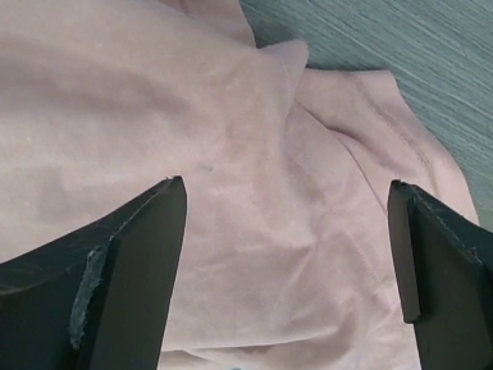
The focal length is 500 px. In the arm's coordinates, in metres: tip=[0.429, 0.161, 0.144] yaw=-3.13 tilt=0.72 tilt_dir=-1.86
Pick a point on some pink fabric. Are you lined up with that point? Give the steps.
Pink fabric: at (74, 64)
Going straight down, the gripper lands at: (238, 131)
Gap right in the image ≈ -0.072 m
Gap up in the image ≈ 0.034 m
Image right, in the arm's axes = (cos(yaw), sin(yaw)) = (cos(-3.13), sin(-3.13)) = (-1.000, -0.012)
Image up, in the arm's axes = (-sin(yaw), cos(yaw)) = (0.012, -1.000)
Move = gap right × image right + gap up × image up = -0.072 × (-1.000, -0.012) + 0.034 × (0.012, -1.000) = (0.072, -0.033) m
Target = tip + move = (0.429, 0.161) + (0.072, -0.033) = (0.501, 0.128) m
Distance to move = √(0.072² + (-0.033)²) = 0.079 m
Lined up (within 0.02 m)? 0.079 ≥ 0.02, so no
